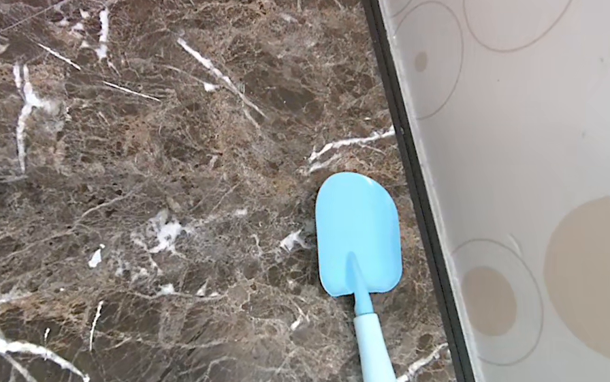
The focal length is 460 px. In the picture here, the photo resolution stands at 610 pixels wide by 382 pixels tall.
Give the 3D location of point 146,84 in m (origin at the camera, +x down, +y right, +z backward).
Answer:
(-0.071, -0.116, -0.324)

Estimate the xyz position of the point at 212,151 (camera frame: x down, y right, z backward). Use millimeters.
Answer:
(-26, -70, -331)

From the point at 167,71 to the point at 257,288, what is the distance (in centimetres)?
16.3

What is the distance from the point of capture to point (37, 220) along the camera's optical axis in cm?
26.4

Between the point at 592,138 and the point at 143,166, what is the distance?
1.024 feet

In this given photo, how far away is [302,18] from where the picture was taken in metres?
0.407

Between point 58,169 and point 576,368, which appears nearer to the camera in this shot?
point 58,169

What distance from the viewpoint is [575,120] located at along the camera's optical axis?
0.357 meters

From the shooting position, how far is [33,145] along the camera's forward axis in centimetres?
27.7

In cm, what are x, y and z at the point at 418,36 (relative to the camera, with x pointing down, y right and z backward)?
(-14.1, 10.9, -48.4)

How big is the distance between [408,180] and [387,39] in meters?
0.140

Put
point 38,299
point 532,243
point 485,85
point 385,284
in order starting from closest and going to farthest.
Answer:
point 38,299
point 385,284
point 532,243
point 485,85

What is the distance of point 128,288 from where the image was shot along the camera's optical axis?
0.905ft

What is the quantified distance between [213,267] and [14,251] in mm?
123

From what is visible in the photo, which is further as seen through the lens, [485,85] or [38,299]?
[485,85]

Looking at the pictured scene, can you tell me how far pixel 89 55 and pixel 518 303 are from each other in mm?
383

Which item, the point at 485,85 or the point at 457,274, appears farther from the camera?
the point at 457,274

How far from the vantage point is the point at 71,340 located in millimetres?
252

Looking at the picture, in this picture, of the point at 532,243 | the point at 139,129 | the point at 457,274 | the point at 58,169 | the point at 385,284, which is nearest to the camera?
the point at 58,169

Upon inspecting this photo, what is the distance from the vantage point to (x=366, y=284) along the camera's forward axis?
33.8cm

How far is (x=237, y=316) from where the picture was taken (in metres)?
0.301

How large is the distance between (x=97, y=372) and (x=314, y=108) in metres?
0.244

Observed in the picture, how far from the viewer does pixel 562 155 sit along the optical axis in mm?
366
